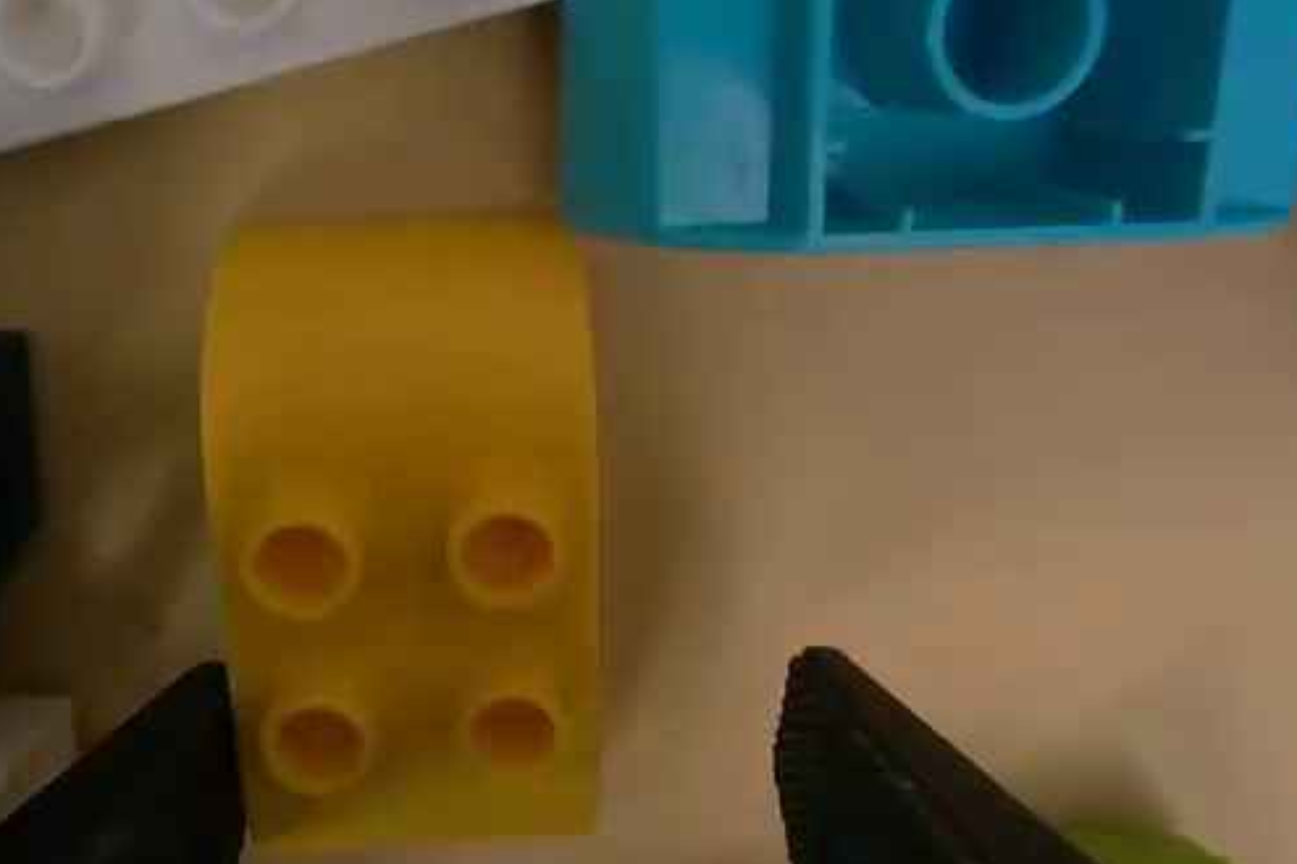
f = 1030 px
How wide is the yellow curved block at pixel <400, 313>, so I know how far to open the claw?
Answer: approx. 1.2 inches
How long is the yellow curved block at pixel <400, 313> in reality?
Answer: approx. 2.2 inches
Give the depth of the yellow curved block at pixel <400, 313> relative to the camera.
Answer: approx. 3.3 inches
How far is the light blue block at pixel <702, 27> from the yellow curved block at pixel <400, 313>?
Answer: approx. 1.3 inches
